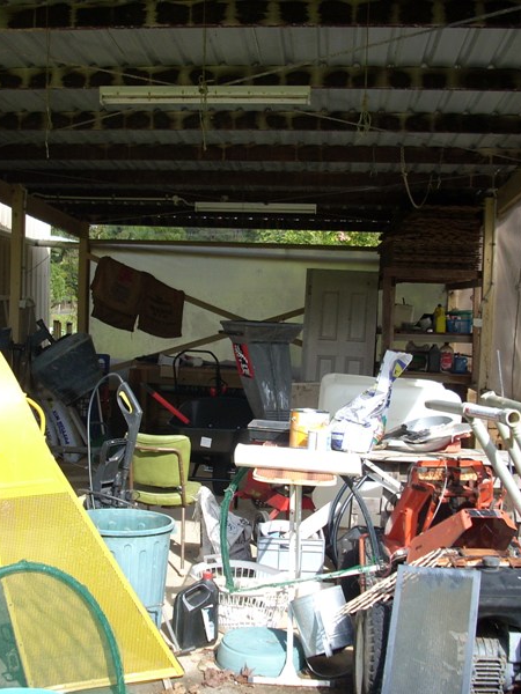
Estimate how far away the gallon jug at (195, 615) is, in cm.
458.2
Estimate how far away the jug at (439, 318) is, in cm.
910.0
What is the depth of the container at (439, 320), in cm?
910.0
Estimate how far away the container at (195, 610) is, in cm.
458.2
